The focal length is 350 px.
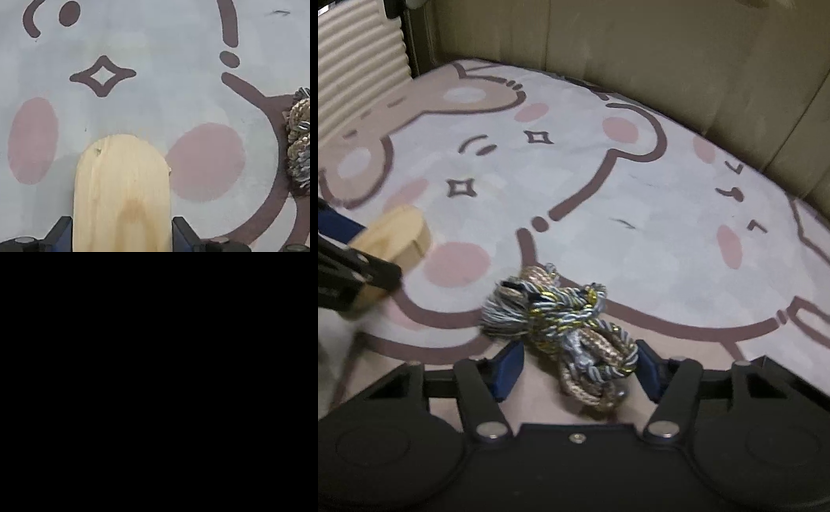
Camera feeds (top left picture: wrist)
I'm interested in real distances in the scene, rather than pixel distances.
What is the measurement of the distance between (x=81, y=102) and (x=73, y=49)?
0.04 meters

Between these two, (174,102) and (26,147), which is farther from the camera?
(174,102)

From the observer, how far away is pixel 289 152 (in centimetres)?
18.5

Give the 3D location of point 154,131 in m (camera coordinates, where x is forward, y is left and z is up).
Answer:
(0.195, 0.000, -0.003)

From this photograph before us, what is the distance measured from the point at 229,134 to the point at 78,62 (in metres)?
0.10

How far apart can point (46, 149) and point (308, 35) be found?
0.20 m

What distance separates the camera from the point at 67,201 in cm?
17.3

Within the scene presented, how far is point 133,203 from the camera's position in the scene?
145 millimetres

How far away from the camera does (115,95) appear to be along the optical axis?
20.2 cm

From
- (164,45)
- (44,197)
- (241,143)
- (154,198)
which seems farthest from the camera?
(164,45)

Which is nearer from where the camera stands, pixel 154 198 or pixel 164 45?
pixel 154 198

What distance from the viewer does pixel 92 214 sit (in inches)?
5.58

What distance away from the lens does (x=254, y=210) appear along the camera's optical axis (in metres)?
0.18

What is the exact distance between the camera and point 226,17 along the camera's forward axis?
23.9 centimetres

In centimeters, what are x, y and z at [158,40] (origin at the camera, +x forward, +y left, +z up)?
(22.3, -0.3, 5.5)

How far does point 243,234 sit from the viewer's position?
0.18 metres

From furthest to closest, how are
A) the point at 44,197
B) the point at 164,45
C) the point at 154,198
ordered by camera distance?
the point at 164,45 > the point at 44,197 > the point at 154,198

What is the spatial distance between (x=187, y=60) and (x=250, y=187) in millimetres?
86

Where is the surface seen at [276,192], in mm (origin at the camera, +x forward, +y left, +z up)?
(189, -69, -37)

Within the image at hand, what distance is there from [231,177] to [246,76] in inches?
2.71

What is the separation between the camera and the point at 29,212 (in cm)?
16.8

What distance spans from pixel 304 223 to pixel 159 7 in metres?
0.17

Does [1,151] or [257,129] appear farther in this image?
[257,129]
